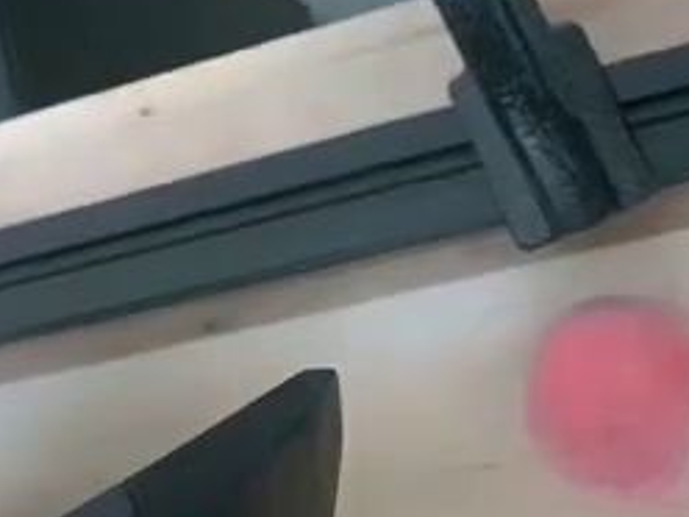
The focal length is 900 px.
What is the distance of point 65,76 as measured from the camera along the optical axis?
23.38 inches

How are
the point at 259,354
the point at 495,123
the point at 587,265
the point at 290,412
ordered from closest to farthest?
the point at 290,412
the point at 495,123
the point at 587,265
the point at 259,354

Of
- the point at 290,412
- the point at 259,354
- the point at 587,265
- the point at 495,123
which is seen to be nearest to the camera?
the point at 290,412

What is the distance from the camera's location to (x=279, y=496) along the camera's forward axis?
0.083m

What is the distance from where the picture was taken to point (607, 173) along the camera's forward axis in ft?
0.430

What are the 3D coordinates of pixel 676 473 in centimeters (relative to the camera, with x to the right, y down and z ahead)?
(5.8, 3.8, 15.2)

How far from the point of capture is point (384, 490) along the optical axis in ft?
0.565

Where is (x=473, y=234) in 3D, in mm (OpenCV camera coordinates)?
(24, -4, 166)

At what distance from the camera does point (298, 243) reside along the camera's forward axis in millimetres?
157

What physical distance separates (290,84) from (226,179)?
28 millimetres

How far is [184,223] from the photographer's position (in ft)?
0.541

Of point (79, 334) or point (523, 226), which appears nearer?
point (523, 226)

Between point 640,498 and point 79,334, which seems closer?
point 640,498

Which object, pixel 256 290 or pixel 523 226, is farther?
pixel 256 290

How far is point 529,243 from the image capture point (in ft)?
0.449

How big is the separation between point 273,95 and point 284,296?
3.9 centimetres

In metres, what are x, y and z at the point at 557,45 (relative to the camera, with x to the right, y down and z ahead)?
(0.032, -0.032, 0.133)

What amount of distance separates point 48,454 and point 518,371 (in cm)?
10.0

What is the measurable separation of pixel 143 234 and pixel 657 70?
9.3cm

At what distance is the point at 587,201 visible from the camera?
13.2 centimetres

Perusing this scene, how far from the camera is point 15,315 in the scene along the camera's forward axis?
0.177 metres

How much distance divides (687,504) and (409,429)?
0.171 feet

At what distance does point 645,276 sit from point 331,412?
7.9 centimetres
